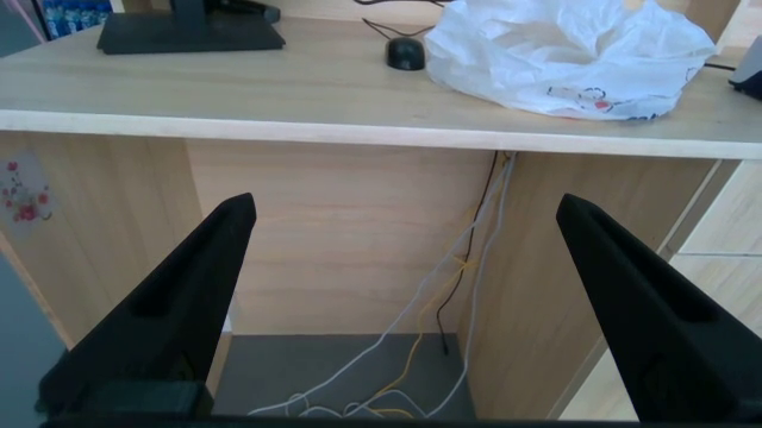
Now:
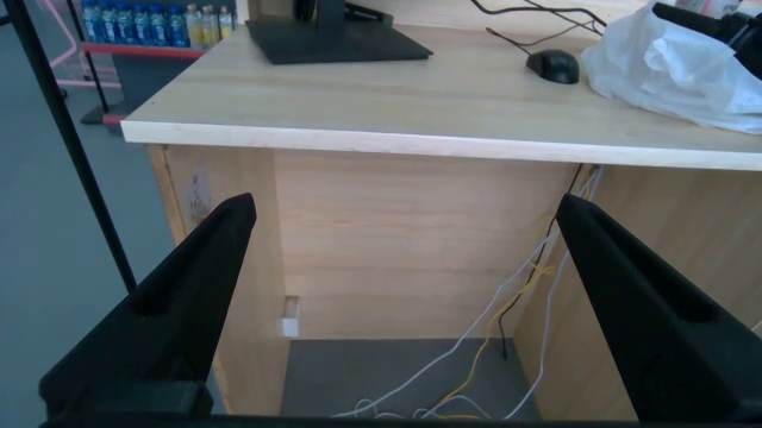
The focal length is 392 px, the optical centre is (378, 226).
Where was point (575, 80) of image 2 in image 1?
[421, 66]
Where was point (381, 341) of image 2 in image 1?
[321, 336]
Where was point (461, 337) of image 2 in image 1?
[403, 332]
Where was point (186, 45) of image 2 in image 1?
hidden
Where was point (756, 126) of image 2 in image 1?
[554, 108]
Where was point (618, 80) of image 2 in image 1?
[441, 64]
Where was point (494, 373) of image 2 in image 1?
[432, 368]
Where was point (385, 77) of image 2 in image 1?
[210, 66]
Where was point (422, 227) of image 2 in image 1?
[345, 221]
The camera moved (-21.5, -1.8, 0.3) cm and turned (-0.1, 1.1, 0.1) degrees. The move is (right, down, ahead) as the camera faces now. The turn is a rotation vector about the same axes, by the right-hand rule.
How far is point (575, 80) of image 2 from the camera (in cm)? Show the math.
Match in image 1: (421, 66)
Lens distortion: small
Without the rotation = (421, 66) rotated by (0.1, -1.1, -0.1) degrees = (413, 65)
Shift in x = 413 - 575 = -162 px
Pixels from centre = 413 - 378 = 35 px
Depth = (focal length * move right - pixels from centre * move ahead) / shift = (392 * (-21.5) - 35 * 0.3) / (-162) = (-8428 - 10.5) / (-162) = -8438.5 / (-162) = 52.1 cm
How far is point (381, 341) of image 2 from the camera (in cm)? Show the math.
Match in image 1: (321, 336)
Lens distortion: small
Without the rotation = (321, 336) rotated by (0.1, -1.1, -0.1) degrees = (314, 336)
Shift in x = 314 - 381 = -67 px
Pixels from centre = 314 - 378 = -64 px
Depth = (focal length * move right - pixels from centre * move ahead) / shift = (392 * (-21.5) - (-64) * 0.3) / (-67) = (-8428 - (-19.2)) / (-67) = -8408.8 / (-67) = 125.5 cm
